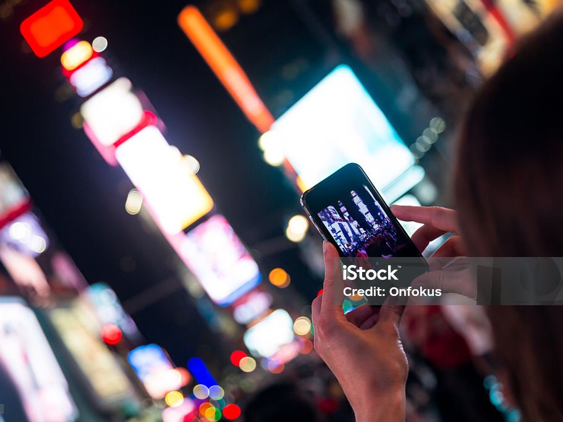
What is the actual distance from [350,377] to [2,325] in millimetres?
4024

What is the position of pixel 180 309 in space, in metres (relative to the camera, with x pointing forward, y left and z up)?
(13.89, 2.82, -2.75)

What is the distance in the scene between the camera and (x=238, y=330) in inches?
506

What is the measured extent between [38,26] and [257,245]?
250 inches

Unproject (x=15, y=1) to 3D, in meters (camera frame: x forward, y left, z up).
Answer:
(7.54, 4.03, 3.18)

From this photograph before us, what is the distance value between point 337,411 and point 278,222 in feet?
21.6

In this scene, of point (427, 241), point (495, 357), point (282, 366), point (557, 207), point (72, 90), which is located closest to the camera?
point (557, 207)

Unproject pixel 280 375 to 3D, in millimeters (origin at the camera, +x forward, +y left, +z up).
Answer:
(9134, 24, -2992)

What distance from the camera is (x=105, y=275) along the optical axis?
1243cm

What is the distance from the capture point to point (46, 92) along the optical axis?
898 cm

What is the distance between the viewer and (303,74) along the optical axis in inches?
297

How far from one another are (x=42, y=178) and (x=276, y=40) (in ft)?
19.8

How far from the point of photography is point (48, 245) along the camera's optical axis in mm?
8991

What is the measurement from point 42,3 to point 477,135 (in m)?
9.03

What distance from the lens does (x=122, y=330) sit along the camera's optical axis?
11.4 m

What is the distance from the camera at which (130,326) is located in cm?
1184

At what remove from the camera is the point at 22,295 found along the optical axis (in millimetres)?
5756

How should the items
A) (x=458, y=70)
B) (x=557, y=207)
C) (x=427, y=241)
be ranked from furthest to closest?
(x=458, y=70)
(x=427, y=241)
(x=557, y=207)

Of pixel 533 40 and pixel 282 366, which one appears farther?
pixel 282 366

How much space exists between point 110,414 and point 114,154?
459 centimetres

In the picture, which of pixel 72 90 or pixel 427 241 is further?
pixel 72 90

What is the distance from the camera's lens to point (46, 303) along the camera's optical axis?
6.90 meters

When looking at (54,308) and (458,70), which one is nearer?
(458,70)
